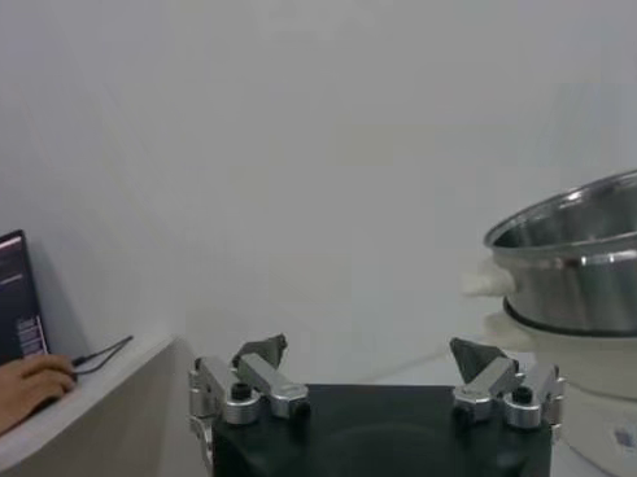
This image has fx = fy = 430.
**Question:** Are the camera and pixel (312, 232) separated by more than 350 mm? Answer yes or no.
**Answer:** yes

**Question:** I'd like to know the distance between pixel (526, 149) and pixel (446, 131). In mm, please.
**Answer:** 133

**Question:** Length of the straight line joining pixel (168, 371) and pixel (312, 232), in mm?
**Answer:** 360

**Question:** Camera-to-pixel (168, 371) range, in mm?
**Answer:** 778

